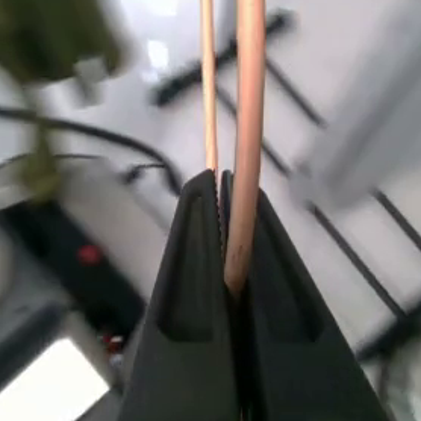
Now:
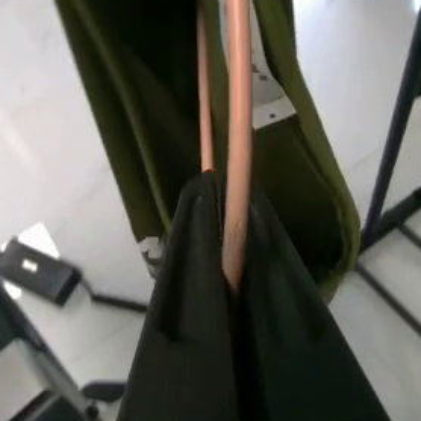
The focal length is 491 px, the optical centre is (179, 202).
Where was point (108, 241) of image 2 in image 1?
out of view
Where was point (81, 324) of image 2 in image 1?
out of view
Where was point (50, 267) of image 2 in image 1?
out of view
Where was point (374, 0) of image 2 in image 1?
out of view
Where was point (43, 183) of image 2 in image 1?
out of view
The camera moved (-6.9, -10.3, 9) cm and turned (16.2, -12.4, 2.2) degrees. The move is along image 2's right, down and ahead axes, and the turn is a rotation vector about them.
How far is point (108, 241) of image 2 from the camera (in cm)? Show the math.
Match in image 1: out of view, so can't triangulate
Depth ≈ 121.6 cm
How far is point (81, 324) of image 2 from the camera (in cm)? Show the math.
Match in image 1: out of view, so can't triangulate
Depth ≈ 112.6 cm
